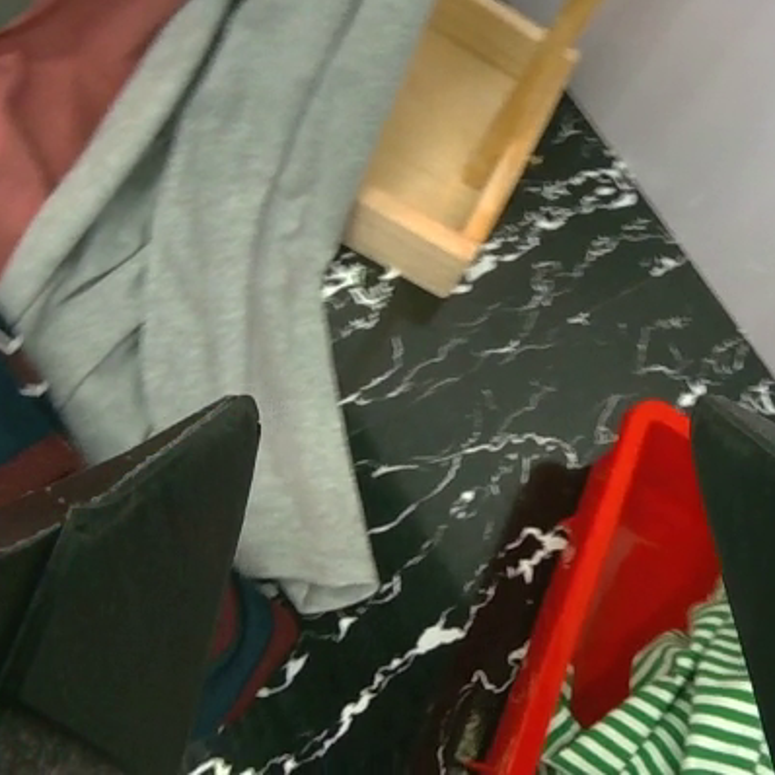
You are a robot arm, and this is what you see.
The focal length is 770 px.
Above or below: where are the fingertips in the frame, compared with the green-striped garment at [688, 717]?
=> The fingertips appear above the green-striped garment at [688, 717] in the frame.
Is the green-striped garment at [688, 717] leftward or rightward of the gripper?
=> From what I can see, right.
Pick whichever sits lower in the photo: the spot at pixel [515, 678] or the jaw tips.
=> The spot at pixel [515, 678] is lower in the photo.
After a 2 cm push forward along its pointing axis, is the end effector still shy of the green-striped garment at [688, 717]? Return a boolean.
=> false
